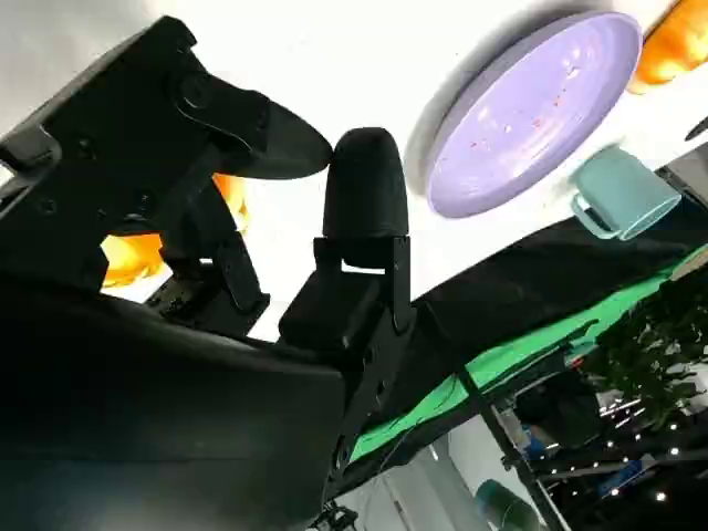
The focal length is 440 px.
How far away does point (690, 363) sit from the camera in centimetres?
348.0

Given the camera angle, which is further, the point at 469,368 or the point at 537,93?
the point at 469,368

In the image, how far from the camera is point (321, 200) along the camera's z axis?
1.059 ft

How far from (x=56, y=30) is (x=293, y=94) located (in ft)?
0.36

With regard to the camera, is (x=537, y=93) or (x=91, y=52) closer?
(x=91, y=52)

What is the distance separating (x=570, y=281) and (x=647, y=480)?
17.514 feet

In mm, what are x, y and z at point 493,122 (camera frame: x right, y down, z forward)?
(111, -118, 345)

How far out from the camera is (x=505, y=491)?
1.24 m

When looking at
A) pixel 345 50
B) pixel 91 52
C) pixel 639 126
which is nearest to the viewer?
pixel 91 52

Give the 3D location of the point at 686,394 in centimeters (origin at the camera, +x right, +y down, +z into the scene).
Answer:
(273.3, 102.7, 353.0)

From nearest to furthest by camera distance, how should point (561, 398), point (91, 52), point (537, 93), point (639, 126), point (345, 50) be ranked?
1. point (91, 52)
2. point (345, 50)
3. point (537, 93)
4. point (639, 126)
5. point (561, 398)

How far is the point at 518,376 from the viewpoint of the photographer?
1182 mm

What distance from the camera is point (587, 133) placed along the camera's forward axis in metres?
0.40

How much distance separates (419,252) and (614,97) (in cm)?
23.1

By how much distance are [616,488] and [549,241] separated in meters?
5.44

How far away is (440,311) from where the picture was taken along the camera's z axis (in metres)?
0.87

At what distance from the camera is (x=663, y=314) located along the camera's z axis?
11.319 feet

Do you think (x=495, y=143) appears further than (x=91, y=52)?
Yes

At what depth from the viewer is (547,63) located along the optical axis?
31.6 centimetres

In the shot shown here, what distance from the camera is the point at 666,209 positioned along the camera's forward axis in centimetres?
51.4

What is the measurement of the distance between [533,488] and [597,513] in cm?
545.2

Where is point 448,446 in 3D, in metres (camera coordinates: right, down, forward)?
(0.366, 0.688, 1.681)

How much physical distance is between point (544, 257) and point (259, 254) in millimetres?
756
